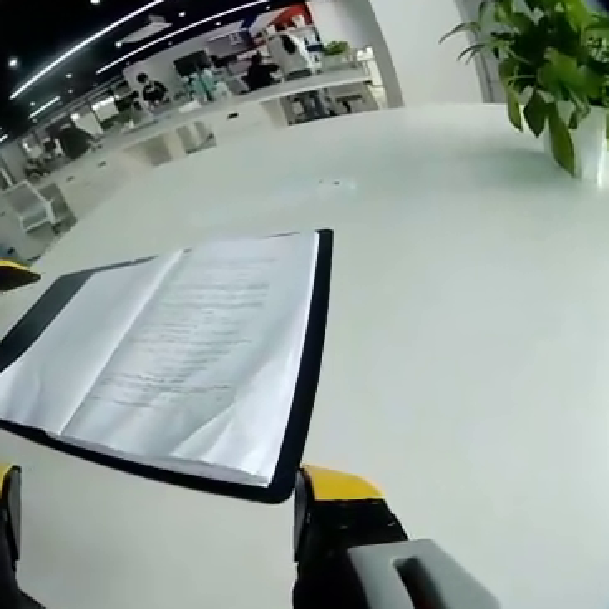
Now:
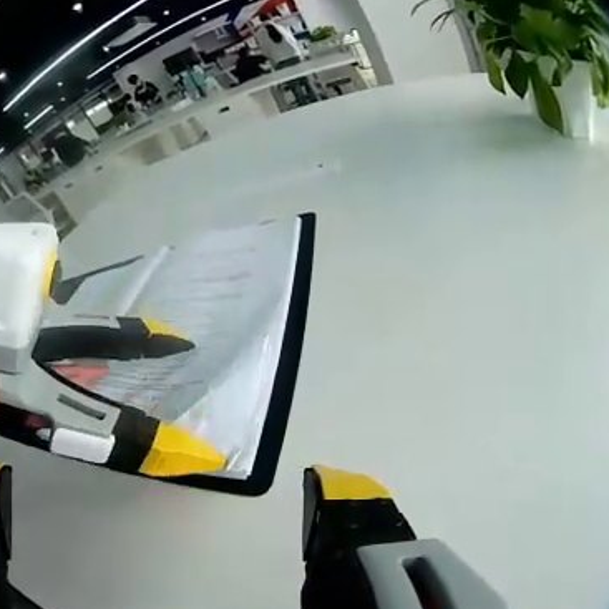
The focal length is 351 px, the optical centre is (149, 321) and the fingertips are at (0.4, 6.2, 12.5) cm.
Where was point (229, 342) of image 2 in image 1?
[250, 350]
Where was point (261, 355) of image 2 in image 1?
[285, 366]
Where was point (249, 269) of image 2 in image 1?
[269, 279]
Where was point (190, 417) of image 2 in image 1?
[212, 423]
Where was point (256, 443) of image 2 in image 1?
[277, 452]
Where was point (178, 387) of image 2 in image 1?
[197, 390]
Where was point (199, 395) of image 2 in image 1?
[222, 402]
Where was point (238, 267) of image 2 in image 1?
[257, 277]
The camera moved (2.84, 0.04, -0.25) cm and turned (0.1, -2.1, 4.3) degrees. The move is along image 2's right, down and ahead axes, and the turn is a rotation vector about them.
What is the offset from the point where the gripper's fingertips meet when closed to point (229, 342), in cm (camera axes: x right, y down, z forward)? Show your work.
Same point in image 1: (250, 350)
Lens distortion: small
With the camera's turn undone = (250, 350) rotated by (-0.1, 2.1, -4.3) degrees = (266, 343)
Disparity in x = 266 - 229 = 37 px
Pixels from centre = 266 - 149 = 117 px
Depth = (focal length * move right - pixels from centre * move ahead) / disparity = (351 * 2.84 - 117 * (-0.25)) / 37 = (996.84 - (-29.25)) / 37 = 1026.09 / 37 = 27.7 cm
Right of the camera ≈ 6.5 cm
Down from the camera ≈ 1.7 cm
Offset = (right, down, depth) - fingertips = (6.5, 1.7, 27.7) - (0.4, 6.2, 12.5) = (6.1, -4.5, 15.2) cm
Is that point where the fingertips would close? no
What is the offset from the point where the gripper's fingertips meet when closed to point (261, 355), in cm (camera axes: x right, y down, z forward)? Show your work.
Same point in image 1: (285, 366)
Lens distortion: too large to triangulate
Depth ≈ 23.7 cm
Right of the camera ≈ 7.9 cm
Down from the camera ≈ 2.4 cm
Offset = (right, down, depth) - fingertips = (7.9, 2.4, 23.7) - (0.4, 6.2, 12.5) = (7.5, -3.8, 11.2) cm
Is that point where the fingertips would close? no
